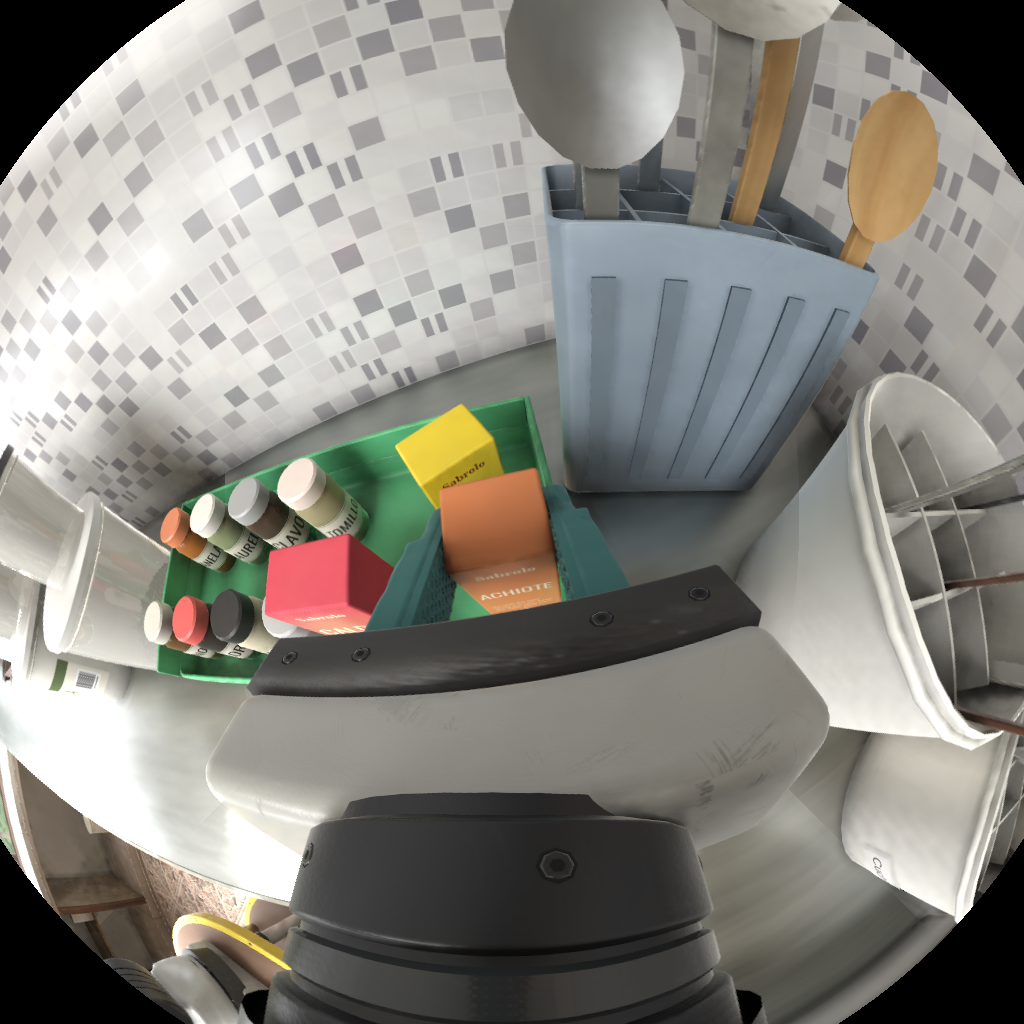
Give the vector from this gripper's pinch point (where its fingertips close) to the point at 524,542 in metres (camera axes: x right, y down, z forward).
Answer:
(0.010, 0.009, -0.046)

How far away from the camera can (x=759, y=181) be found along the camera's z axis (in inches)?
4.32

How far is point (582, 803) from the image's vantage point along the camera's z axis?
0.033m

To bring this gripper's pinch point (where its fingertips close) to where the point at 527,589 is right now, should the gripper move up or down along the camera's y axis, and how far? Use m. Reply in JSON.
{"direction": "down", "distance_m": 0.035}

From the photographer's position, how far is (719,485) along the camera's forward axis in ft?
1.020

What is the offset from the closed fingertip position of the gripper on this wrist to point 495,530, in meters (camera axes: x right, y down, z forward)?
(-0.001, 0.004, -0.042)

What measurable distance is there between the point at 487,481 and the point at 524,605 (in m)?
0.086

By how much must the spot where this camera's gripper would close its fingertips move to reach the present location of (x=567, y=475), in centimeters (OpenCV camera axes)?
(5.5, -3.5, 13.6)

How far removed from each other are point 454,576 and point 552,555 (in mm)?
40

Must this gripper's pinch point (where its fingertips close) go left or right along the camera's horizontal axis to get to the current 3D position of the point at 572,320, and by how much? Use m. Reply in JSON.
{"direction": "right", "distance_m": 0.037}

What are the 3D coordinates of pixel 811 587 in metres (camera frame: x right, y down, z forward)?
(0.163, 0.041, 0.150)

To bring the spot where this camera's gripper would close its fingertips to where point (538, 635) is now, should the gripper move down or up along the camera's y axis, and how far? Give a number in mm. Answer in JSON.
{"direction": "down", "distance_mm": 20}

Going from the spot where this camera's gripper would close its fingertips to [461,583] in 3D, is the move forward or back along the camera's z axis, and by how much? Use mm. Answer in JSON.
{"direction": "back", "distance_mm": 34}

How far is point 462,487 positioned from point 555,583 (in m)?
0.065

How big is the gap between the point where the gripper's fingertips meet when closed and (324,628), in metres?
0.134

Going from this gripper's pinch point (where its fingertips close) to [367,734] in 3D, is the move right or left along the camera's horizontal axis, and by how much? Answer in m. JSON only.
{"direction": "left", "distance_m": 0.018}

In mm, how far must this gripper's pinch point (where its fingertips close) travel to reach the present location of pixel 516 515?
41

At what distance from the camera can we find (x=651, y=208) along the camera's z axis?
0.185 meters

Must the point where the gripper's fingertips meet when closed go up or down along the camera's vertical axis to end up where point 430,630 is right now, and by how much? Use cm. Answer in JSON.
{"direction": "down", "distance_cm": 2.2}

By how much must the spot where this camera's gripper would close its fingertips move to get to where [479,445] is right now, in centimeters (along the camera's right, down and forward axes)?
(-1.4, -4.2, 2.4)
